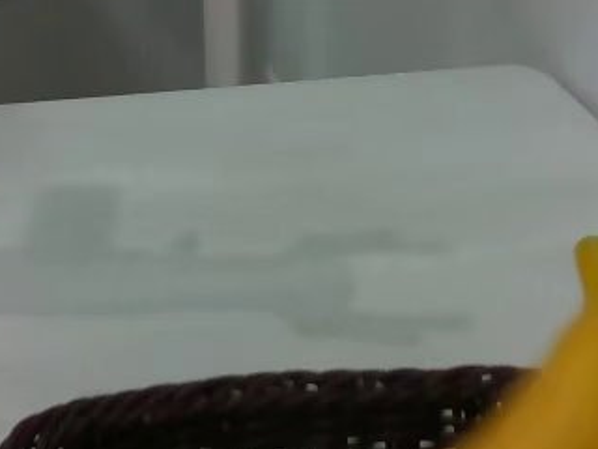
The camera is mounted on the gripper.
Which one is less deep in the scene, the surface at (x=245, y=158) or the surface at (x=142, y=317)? surface at (x=142, y=317)
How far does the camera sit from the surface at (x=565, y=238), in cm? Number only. 65.9
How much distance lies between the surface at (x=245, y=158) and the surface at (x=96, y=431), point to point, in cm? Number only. 40.2
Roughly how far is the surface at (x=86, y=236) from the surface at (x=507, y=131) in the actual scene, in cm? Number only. 30.4
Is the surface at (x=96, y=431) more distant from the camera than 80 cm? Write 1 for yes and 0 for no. 0
